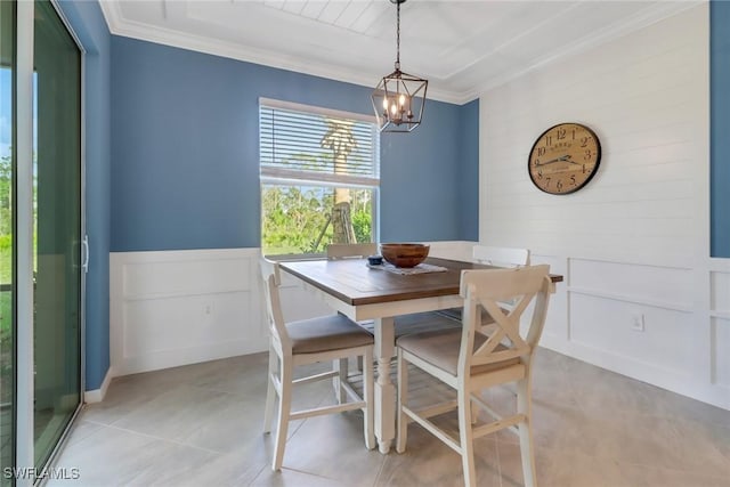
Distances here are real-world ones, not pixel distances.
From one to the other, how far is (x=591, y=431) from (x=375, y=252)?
1.82 m

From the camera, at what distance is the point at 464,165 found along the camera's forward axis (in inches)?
162

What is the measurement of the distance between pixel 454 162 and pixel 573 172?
1403 mm

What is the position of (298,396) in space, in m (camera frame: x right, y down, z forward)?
(-0.44, 1.01, 2.34)

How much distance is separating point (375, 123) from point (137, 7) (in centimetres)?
209

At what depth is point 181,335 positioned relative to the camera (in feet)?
9.35

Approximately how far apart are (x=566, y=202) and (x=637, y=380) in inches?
57.4

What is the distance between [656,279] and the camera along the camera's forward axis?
8.25 feet

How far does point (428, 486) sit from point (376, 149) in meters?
2.95

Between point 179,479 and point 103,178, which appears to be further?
point 103,178

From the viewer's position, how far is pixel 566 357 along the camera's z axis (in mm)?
3045

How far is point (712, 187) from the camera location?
2236 millimetres

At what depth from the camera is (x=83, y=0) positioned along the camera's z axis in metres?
1.92

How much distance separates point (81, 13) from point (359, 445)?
2688mm

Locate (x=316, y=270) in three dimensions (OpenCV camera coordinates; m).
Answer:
(-0.29, 0.16, 2.10)

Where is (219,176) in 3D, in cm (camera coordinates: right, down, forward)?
(-120, -56, 294)

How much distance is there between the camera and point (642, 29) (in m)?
2.56

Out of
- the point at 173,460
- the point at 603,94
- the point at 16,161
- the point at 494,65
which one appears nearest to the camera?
the point at 16,161

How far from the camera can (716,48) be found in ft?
7.25

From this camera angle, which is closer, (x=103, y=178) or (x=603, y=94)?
(x=103, y=178)

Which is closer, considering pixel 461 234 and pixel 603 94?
pixel 603 94

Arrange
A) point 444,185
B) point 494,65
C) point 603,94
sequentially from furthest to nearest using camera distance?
1. point 444,185
2. point 494,65
3. point 603,94

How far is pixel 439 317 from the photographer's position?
7.53ft
